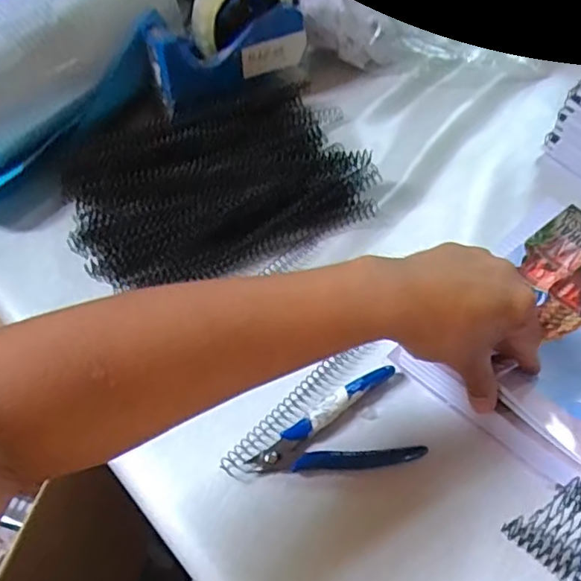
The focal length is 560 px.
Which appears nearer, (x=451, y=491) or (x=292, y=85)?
(x=451, y=491)

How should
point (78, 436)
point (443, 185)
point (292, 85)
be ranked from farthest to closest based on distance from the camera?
point (292, 85) → point (443, 185) → point (78, 436)

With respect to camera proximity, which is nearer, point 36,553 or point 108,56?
point 36,553

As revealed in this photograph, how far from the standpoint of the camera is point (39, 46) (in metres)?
0.508

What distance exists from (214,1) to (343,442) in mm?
420

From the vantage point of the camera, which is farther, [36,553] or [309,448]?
[36,553]

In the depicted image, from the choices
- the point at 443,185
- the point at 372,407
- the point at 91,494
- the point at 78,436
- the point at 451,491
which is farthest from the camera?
the point at 443,185

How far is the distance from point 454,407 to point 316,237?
0.187 metres

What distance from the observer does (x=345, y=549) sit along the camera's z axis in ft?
1.102

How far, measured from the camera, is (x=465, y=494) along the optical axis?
0.356m

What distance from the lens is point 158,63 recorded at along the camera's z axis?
0.553 meters

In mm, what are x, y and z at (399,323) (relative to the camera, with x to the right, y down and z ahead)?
(56, 17, 282)

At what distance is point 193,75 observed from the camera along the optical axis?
0.556m

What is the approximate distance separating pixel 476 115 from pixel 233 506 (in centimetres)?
46.8

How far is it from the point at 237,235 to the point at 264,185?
6.3 cm

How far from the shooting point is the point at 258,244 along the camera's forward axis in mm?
471

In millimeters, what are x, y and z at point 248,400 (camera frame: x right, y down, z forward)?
(-29, 78, 389)

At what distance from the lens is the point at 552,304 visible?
40.7 centimetres

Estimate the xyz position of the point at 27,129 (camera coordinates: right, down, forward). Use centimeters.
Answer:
(-22.8, -13.8, 51.5)

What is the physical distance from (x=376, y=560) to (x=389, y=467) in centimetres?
6.1

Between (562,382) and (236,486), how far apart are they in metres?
0.230

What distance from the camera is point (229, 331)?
9.87 inches

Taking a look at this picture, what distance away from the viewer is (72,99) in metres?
0.536
